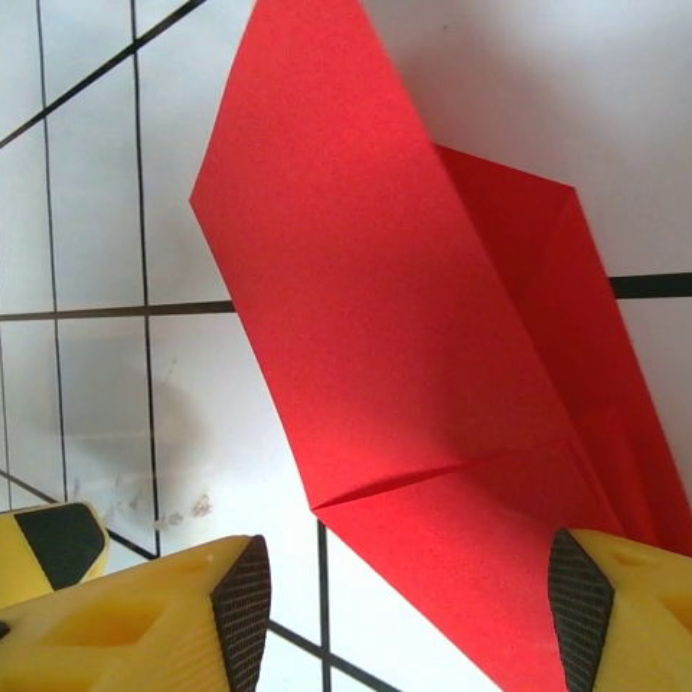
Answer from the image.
- Work out how much the end effector should move sideways and vertically to point at the paper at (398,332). A rough figure will do.
- Left: 2 millimetres, up: 22 millimetres.
- Robot, how far forward along the gripper's axis is the paper from your fingertips? A rough figure will do.
- 43 millimetres.
